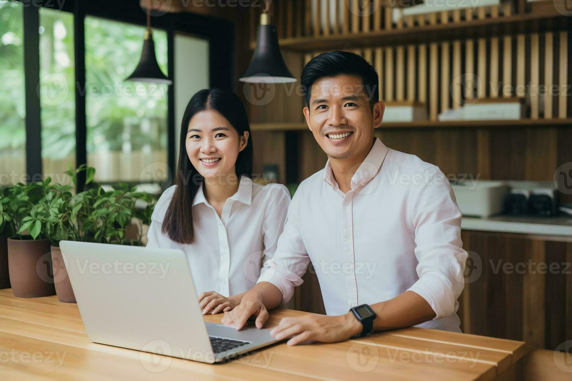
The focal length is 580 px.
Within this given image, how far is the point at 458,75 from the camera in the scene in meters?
3.46

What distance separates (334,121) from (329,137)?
56mm

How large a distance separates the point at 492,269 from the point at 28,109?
8.47 feet

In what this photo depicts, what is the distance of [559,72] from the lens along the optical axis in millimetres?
3186

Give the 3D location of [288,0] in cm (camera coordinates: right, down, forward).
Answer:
(2, -130, 400)

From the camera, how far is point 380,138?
3854 millimetres

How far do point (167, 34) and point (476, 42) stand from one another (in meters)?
1.98

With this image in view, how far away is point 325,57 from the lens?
1.72 meters

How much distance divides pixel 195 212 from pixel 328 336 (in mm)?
968

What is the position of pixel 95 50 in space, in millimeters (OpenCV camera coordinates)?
(-1318, -968, 4027)

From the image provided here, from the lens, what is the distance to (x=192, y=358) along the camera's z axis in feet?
3.67

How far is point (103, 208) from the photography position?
5.82ft

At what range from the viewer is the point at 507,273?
2871 millimetres

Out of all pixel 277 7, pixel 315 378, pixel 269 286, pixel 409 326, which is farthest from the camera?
pixel 277 7

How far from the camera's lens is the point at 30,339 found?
1.30m

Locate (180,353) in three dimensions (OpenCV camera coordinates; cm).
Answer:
(-21, 32, 113)

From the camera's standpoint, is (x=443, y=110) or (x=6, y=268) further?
(x=443, y=110)

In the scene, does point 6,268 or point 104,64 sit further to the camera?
point 104,64

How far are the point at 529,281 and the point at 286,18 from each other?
2361mm

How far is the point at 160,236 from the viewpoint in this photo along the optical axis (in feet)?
6.68

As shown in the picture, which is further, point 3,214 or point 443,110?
point 443,110

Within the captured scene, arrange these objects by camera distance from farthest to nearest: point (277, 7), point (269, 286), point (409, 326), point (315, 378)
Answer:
point (277, 7) → point (269, 286) → point (409, 326) → point (315, 378)

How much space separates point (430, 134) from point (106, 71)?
235 cm
